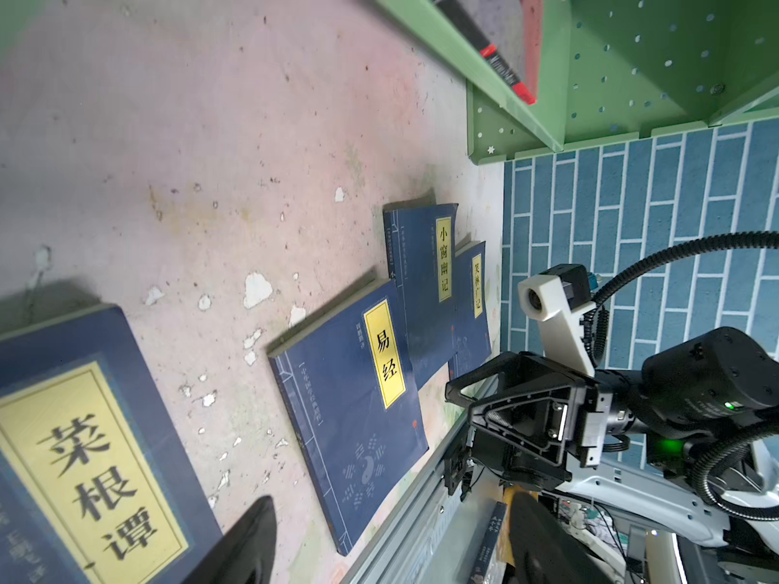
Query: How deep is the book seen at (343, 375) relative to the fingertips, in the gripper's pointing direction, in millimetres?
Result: Around 147 millimetres forward.
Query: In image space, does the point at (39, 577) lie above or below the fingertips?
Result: The point at (39, 577) appears below the fingertips in the picture.
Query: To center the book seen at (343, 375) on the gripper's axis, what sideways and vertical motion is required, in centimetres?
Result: Move 3.4 centimetres to the left and 6.2 centimetres down.
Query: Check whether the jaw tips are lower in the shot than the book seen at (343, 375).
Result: Yes.
